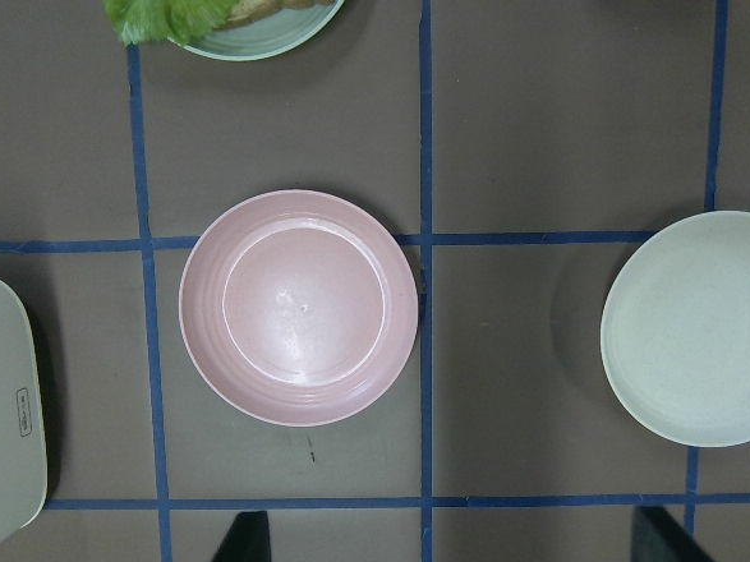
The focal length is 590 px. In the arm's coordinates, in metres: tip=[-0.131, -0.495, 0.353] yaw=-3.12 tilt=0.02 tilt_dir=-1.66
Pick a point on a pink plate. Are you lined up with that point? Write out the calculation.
Pink plate: at (299, 294)
Where the gripper would land: (417, 336)
Offset right in the image ≈ -0.102 m
Offset up in the image ≈ 0.038 m
Image right, in the arm's axes = (cos(yaw), sin(yaw)) = (cos(-3.12), sin(-3.12)) = (-1.000, -0.022)
Image up, in the arm's axes = (-sin(yaw), cos(yaw)) = (0.022, -1.000)
Move = offset right × image right + offset up × image up = -0.102 × (-1.000, -0.022) + 0.038 × (0.022, -1.000) = (0.103, -0.036) m
New position = tip + move = (-0.131, -0.495) + (0.103, -0.036) = (-0.028, -0.531) m
Distance to move = √(0.103² + (-0.036)²) = 0.109 m
Lined up (within 0.02 m)? 0.109 ≥ 0.02, so no
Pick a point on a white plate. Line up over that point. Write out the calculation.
White plate: at (705, 331)
Where the gripper would land: (417, 336)
Offset right in the image ≈ 0.252 m
Offset up in the image ≈ -0.001 m
Image right, in the arm's axes = (cos(yaw), sin(yaw)) = (cos(-3.12), sin(-3.12)) = (-1.000, -0.022)
Image up, in the arm's axes = (-sin(yaw), cos(yaw)) = (0.022, -1.000)
Move = offset right × image right + offset up × image up = 0.252 × (-1.000, -0.022) + (-0.001) × (0.022, -1.000) = (-0.252, -0.005) m
New position = tip + move = (-0.131, -0.495) + (-0.252, -0.005) = (-0.383, -0.500) m
Distance to move = √((-0.252)² + (-0.005)²) = 0.252 m
Already lined up (within 0.02 m)? 0.252 ≥ 0.02, so no
